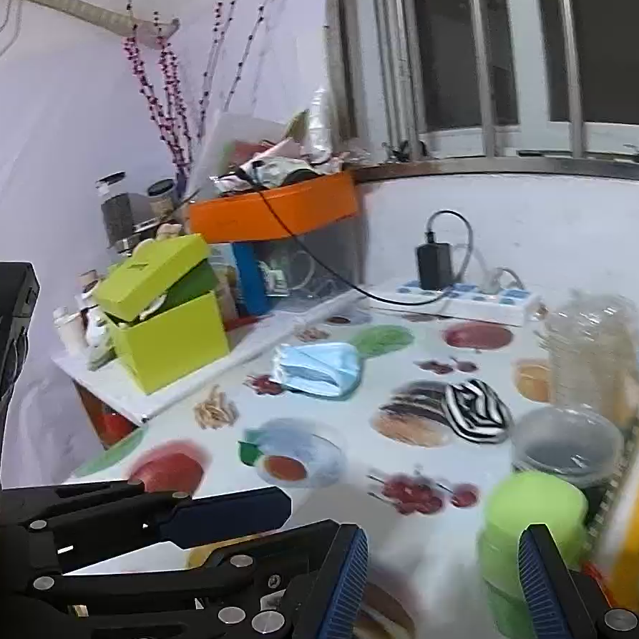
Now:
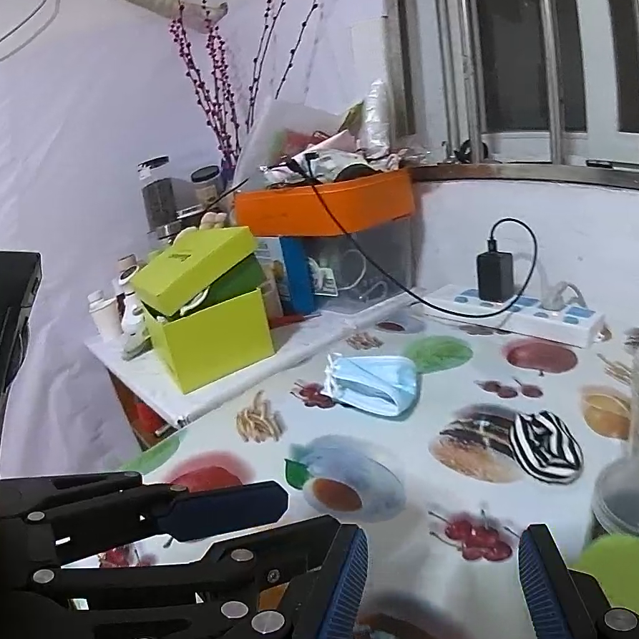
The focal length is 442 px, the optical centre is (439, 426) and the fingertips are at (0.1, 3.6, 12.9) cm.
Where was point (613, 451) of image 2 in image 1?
[536, 408]
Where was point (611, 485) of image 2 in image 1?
[528, 434]
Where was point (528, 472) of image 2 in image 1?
[459, 435]
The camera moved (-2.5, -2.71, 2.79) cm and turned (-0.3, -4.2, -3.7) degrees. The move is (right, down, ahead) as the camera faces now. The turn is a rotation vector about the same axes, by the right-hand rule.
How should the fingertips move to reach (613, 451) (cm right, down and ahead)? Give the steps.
In image 1: (536, 408)
Lens distortion: too large to triangulate
Depth ~ 35.0 cm
Right of the camera ~ 14.7 cm
Down from the camera ~ 2.1 cm
Offset = (right, down, depth) - fingertips = (14.7, 2.1, 35.0) - (0.1, 3.6, 12.9) = (14.6, -1.5, 22.1) cm
Between the fingers? no
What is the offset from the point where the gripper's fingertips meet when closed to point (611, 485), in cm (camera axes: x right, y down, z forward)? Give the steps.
In image 1: (528, 434)
Lens distortion: too large to triangulate
Depth ~ 23.6 cm
Right of the camera ~ 9.8 cm
Down from the camera ~ 3.4 cm
Offset = (right, down, depth) - fingertips = (9.8, 3.4, 23.6) - (0.1, 3.6, 12.9) = (9.7, -0.2, 10.7) cm
Between the fingers? no
